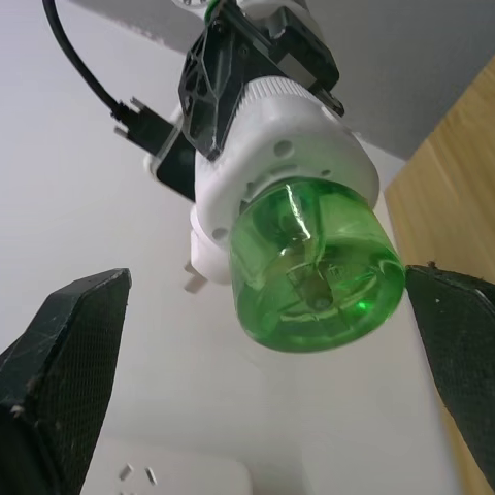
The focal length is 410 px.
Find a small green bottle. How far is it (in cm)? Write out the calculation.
Position in the image: (320, 273)
Edge pixels: (266, 191), (348, 342)
Size in pixels = sqrt((348 - 266)^2 + (342 - 191)^2) = 172 px
Actual size: about 4.5 cm
Distance = focal length * actual size / size in pixels = 410 * 4.5 / 172 = 10.7 cm
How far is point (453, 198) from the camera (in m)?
0.478
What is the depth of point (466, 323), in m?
0.077
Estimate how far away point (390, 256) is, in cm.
9.6
